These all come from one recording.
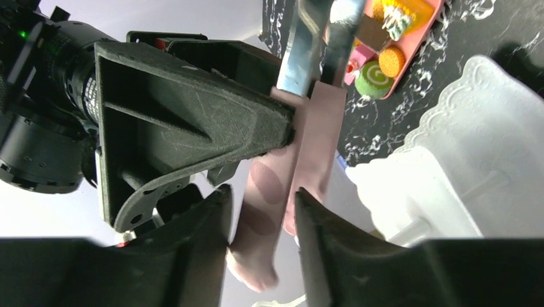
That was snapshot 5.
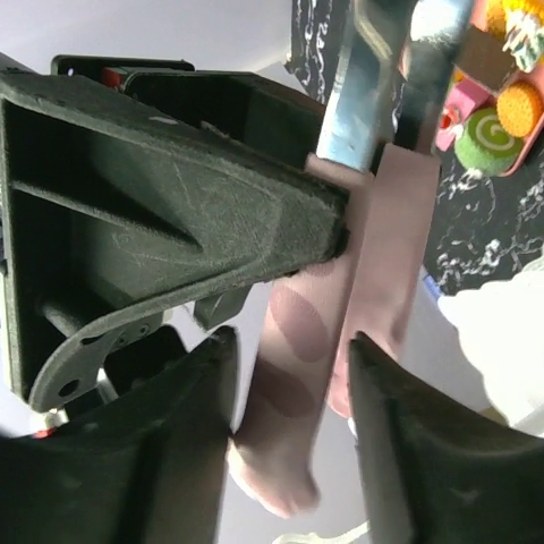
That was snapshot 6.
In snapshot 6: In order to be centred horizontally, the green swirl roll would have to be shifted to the left.
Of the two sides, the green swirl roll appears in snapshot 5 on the right.
